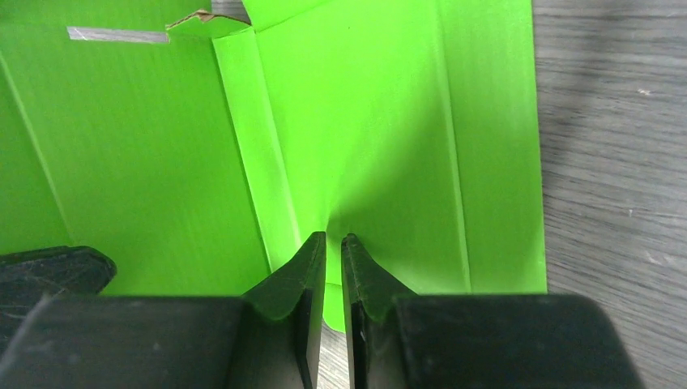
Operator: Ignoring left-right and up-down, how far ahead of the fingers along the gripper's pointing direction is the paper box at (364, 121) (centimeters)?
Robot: Approximately 1.9 cm.
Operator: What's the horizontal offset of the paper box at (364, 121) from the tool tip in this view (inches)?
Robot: Right: 0.5 in.
